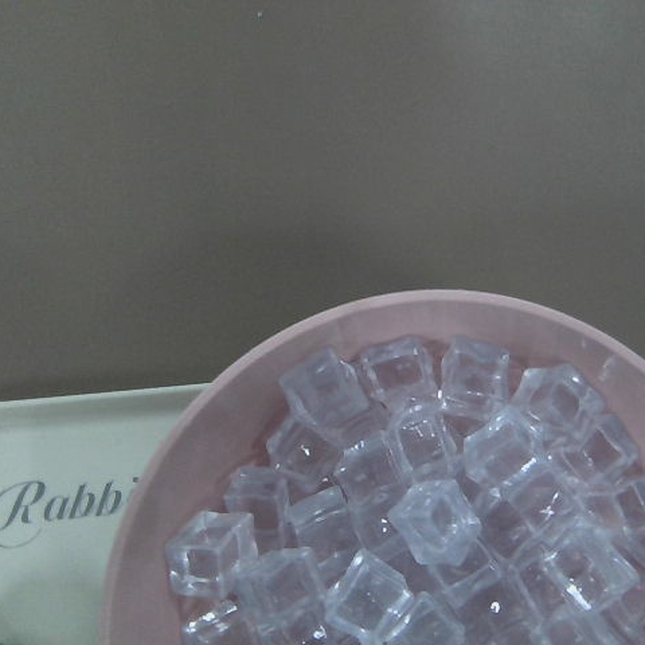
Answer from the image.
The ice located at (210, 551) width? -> 3.0 cm
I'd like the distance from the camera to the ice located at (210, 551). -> 21.0 cm
